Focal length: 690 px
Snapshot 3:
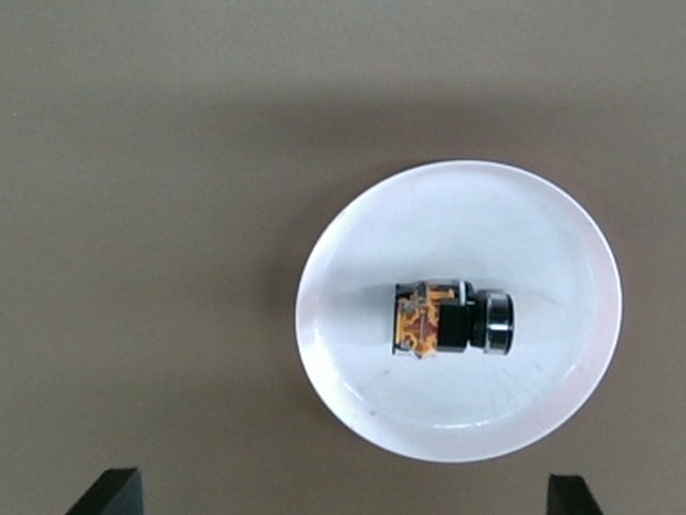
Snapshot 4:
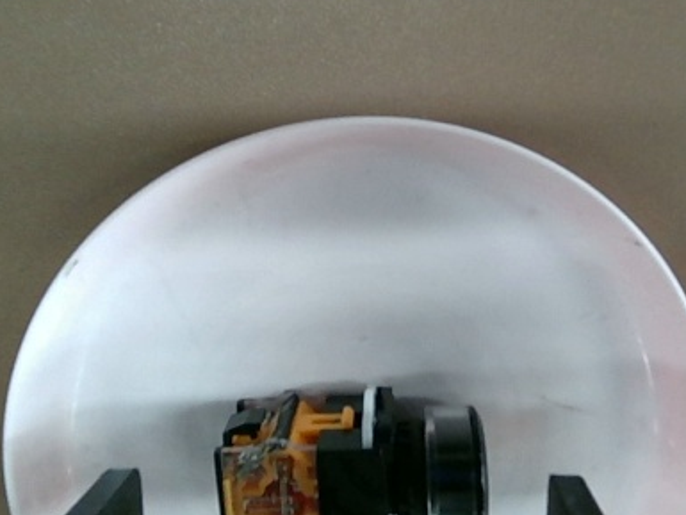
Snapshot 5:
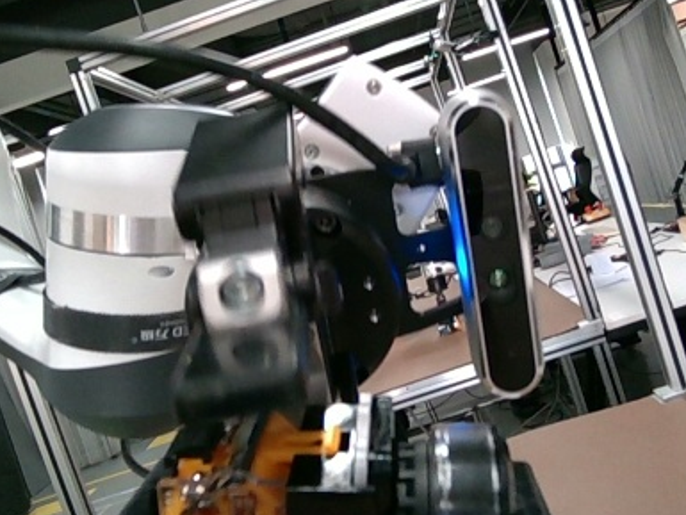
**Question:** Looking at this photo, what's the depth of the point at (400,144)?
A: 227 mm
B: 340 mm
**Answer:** A: 227 mm

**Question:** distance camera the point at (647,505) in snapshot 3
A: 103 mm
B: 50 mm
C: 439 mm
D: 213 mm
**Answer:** C: 439 mm

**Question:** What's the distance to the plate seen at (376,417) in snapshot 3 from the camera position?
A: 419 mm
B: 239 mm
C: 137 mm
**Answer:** A: 419 mm

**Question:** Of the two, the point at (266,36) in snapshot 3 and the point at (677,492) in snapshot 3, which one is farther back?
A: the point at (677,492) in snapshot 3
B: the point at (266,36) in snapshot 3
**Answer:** A: the point at (677,492) in snapshot 3

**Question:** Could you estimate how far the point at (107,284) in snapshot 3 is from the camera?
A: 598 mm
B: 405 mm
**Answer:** B: 405 mm

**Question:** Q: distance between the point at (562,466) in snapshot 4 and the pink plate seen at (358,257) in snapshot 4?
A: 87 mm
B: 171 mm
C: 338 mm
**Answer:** A: 87 mm

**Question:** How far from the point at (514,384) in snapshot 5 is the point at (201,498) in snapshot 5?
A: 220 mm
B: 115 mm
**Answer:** B: 115 mm

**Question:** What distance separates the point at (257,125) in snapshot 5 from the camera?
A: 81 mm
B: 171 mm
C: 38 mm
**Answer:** B: 171 mm

